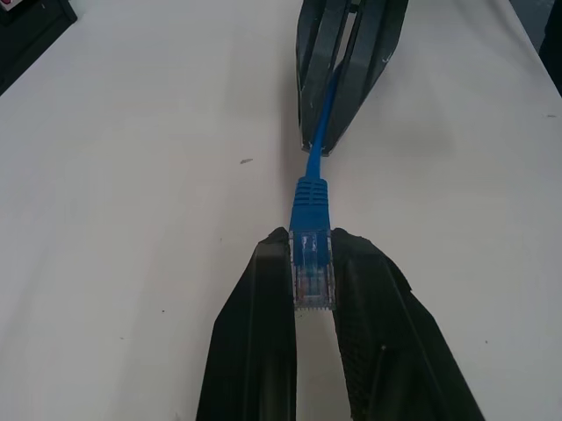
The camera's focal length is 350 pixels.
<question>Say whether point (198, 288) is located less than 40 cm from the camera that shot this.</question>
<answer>yes</answer>
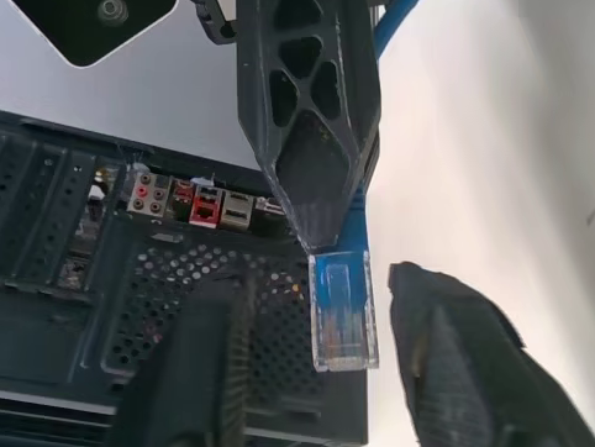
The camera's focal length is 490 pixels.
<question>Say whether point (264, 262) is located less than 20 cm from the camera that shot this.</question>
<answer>no</answer>
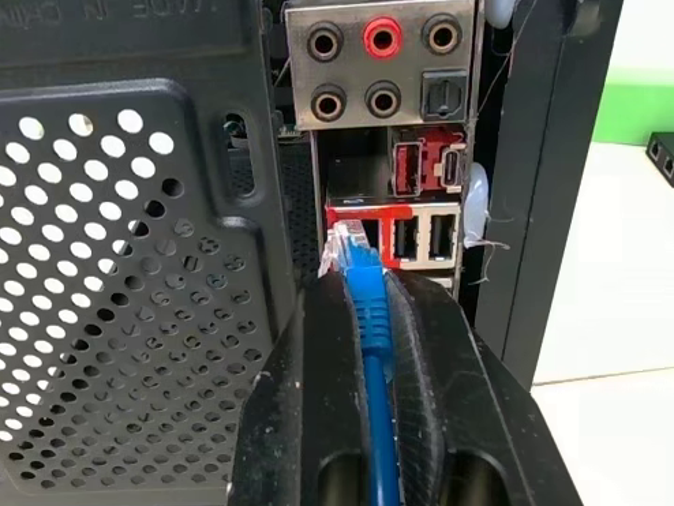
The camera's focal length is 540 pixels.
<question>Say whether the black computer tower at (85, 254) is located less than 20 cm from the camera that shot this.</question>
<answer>yes</answer>
